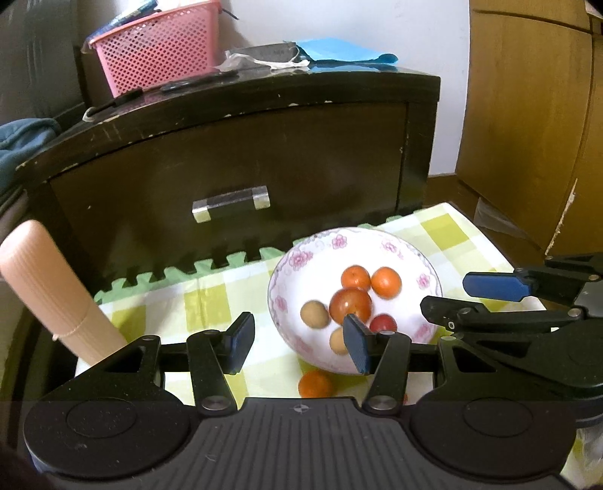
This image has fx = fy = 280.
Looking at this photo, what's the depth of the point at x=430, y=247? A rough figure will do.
354 millimetres
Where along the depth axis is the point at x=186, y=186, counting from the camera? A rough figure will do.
300 millimetres
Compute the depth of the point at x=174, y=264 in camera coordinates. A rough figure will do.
364 millimetres
